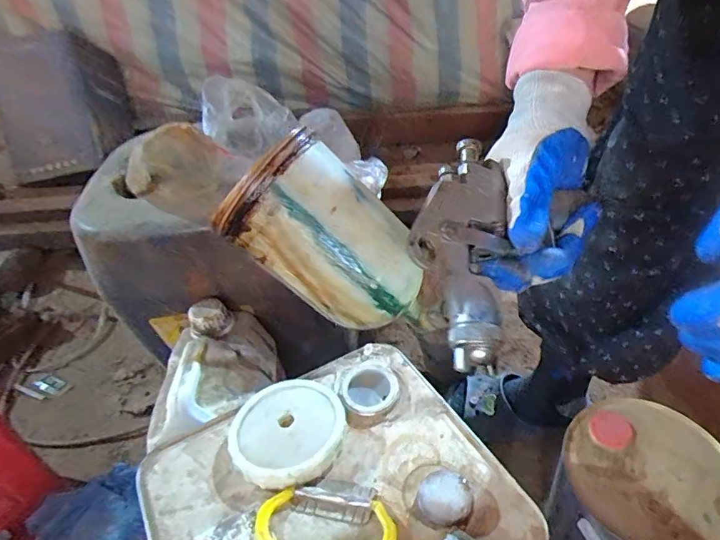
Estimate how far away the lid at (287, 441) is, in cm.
37.3
